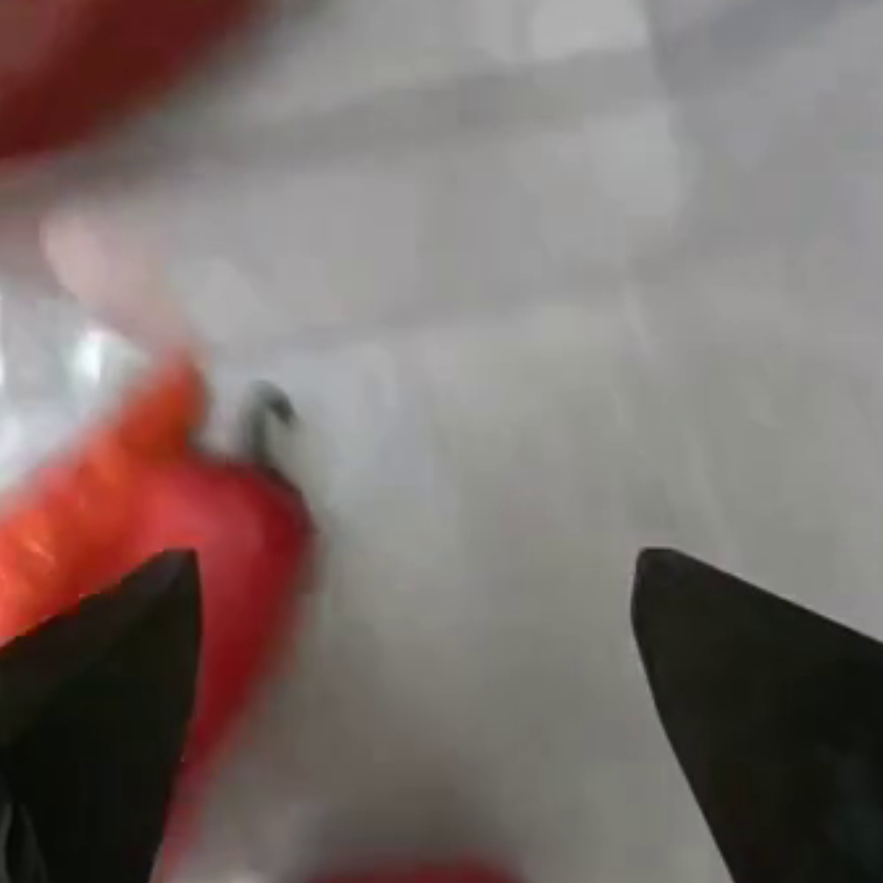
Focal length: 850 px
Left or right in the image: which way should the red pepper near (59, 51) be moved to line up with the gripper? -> right
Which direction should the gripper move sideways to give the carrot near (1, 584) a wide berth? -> right
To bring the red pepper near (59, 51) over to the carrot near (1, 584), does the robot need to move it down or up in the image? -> down
